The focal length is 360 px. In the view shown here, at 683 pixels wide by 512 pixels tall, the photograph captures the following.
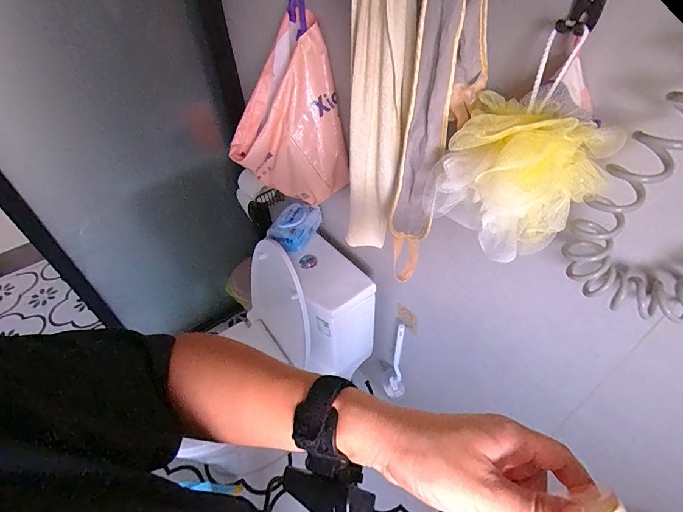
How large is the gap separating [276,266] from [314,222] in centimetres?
18.5

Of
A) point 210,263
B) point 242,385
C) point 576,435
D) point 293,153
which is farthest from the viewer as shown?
point 210,263

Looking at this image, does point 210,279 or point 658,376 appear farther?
point 210,279

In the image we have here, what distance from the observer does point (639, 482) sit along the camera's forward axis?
653 mm

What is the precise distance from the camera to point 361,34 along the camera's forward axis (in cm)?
49.0

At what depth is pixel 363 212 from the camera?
2.269ft

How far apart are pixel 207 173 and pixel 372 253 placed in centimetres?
67.1

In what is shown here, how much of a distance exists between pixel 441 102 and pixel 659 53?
212 mm

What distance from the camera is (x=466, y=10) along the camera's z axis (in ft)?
1.253

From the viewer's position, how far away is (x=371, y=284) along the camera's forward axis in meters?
1.016

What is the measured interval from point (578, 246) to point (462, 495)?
367mm

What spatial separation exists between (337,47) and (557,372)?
2.754ft

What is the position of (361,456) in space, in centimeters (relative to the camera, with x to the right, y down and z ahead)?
(1.4, 14.1, 26.2)

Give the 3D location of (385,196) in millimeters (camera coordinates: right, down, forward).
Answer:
(78, -108, 655)

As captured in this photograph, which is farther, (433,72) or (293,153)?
(293,153)

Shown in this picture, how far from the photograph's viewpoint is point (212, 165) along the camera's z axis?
4.109ft

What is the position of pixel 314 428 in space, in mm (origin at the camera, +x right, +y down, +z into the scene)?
(-20, 121, 260)

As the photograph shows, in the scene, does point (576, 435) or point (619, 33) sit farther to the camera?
point (576, 435)

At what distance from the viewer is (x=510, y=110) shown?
0.438 metres

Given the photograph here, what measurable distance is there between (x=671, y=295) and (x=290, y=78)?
2.514 ft

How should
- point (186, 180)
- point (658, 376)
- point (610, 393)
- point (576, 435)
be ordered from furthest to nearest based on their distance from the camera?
1. point (186, 180)
2. point (576, 435)
3. point (610, 393)
4. point (658, 376)

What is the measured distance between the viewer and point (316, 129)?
0.845 metres

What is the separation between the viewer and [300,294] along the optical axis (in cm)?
96.3
